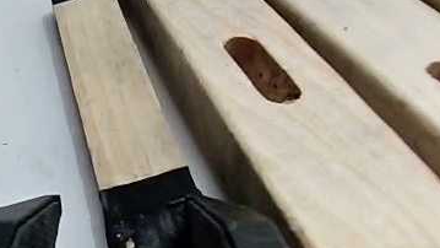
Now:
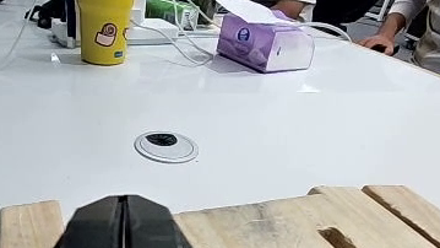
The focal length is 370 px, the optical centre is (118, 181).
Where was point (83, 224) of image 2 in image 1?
on the gripper
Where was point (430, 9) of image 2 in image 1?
out of view
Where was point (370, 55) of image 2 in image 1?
out of view
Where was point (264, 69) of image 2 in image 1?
out of view
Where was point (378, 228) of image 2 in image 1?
out of view
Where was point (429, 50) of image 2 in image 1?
out of view
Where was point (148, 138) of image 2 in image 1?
out of view
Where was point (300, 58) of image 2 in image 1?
out of view
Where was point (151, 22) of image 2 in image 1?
out of view
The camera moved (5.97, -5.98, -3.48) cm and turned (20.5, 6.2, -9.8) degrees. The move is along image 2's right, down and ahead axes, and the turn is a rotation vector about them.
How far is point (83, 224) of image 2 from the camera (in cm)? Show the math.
Match in image 1: it moves with the camera, so can't triangulate
Depth ≈ 8.3 cm
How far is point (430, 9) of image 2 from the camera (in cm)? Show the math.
Match in image 1: out of view, so can't triangulate
Depth ≈ 116.1 cm
